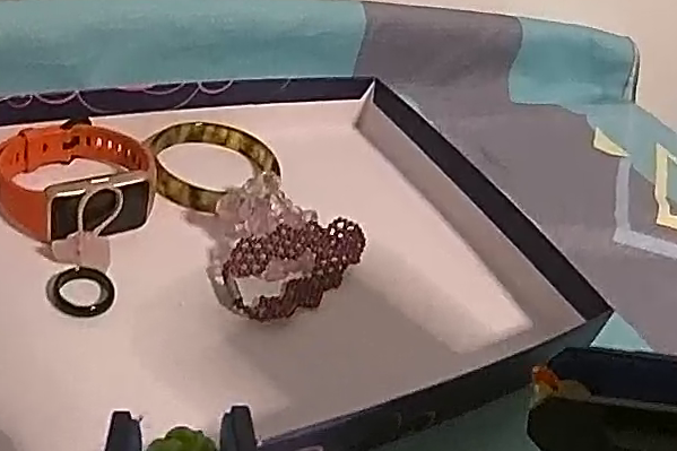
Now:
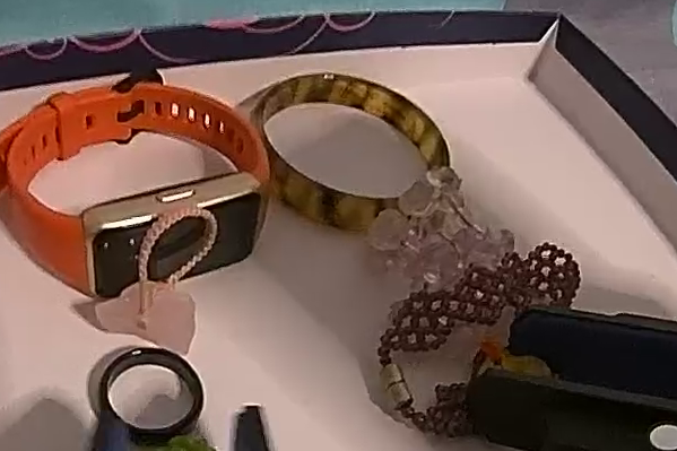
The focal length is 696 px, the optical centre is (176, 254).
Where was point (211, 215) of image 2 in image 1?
[121, 192]
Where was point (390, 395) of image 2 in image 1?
[229, 296]
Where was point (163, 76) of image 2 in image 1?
[92, 120]
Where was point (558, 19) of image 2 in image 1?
[374, 82]
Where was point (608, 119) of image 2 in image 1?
[409, 147]
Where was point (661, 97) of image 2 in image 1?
[470, 136]
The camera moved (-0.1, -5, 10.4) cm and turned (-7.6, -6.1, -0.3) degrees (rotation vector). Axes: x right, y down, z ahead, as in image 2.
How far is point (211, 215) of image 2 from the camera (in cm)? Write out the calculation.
Match in image 1: (121, 192)
Lens distortion: small
With the camera's turn undone = (121, 192) rotated by (7.6, 6.1, 0.3) degrees = (196, 97)
Disparity in y = 97 − 215 = -118 px
Pixels from centre = 97 − 254 = -157 px
Depth = (focal length × move down − pixels from centre × move ahead) ÷ disparity = (696 × (-5) − (-157) × 10.4) ÷ (-118) = (-3480 − (-1632.8)) ÷ (-118) = -1847.2 ÷ (-118) = 15.7 cm
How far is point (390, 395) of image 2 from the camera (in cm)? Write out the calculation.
Match in image 1: (229, 296)
Lens distortion: too large to triangulate
Estimated depth ≈ 15.0 cm
